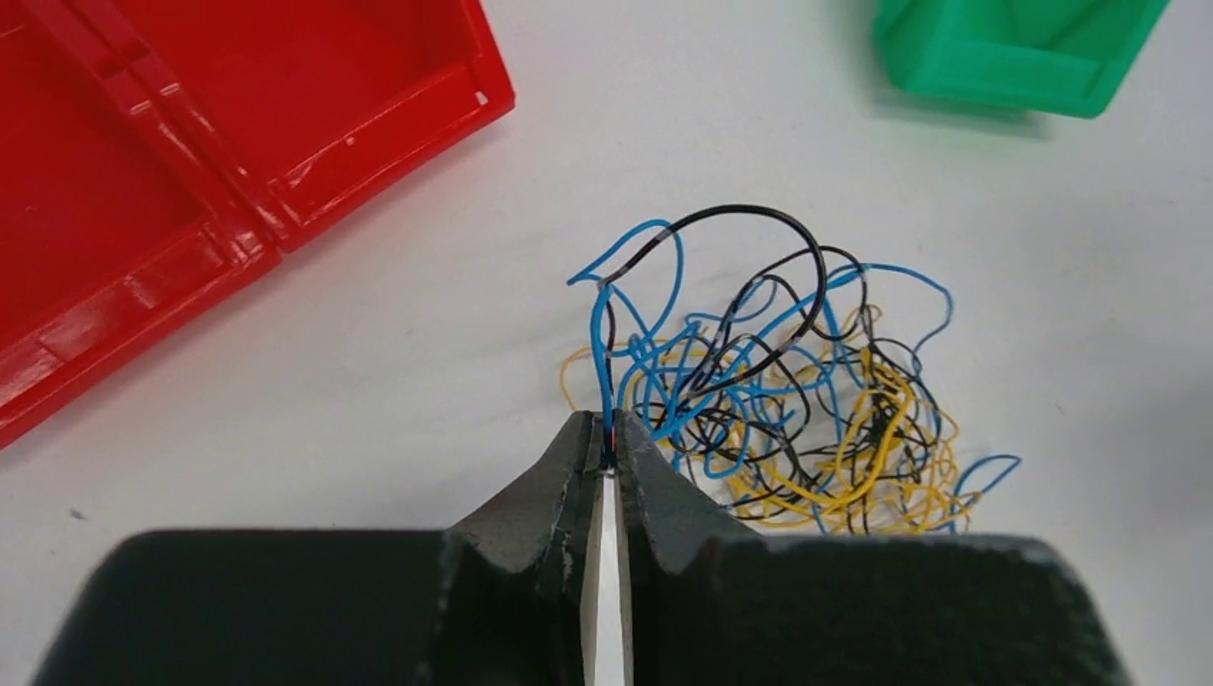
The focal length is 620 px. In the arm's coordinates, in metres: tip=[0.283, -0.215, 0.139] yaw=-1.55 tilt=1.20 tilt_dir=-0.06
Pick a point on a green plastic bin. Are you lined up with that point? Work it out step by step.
Green plastic bin: pixel (1009, 53)
Spot straight below the gripper: (556, 480)
Offset right in the picture ≈ 0.226 m
Offset up in the picture ≈ 0.219 m
Picture right, in the arm's axes = (cos(yaw), sin(yaw)) = (cos(-1.55), sin(-1.55)) = (0.021, -1.000)
Picture up, in the arm's axes = (-sin(yaw), cos(yaw)) = (1.000, 0.021)
Move = offset right × picture right + offset up × picture up = 0.226 × (0.021, -1.000) + 0.219 × (1.000, 0.021) = (0.224, -0.221) m
New position = tip + move = (0.283, -0.215) + (0.224, -0.221) = (0.507, -0.436) m
Distance to move = √(0.224² + (-0.221)²) = 0.315 m
Lined up (within 0.02 m)? 0.315 ≥ 0.02, so no
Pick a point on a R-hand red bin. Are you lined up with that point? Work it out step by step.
R-hand red bin: pixel (212, 120)
Spot straight below the gripper: (556, 480)
Offset right in the picture ≈ -0.127 m
Offset up in the picture ≈ 0.108 m
Picture right, in the arm's axes = (cos(yaw), sin(yaw)) = (cos(-1.55), sin(-1.55)) = (0.021, -1.000)
Picture up, in the arm's axes = (-sin(yaw), cos(yaw)) = (1.000, 0.021)
Move = offset right × picture right + offset up × picture up = -0.127 × (0.021, -1.000) + 0.108 × (1.000, 0.021) = (0.105, 0.129) m
New position = tip + move = (0.283, -0.215) + (0.105, 0.129) = (0.388, -0.086) m
Distance to move = √(0.105² + 0.129²) = 0.166 m
Lined up (within 0.02 m)? 0.166 ≥ 0.02, so no
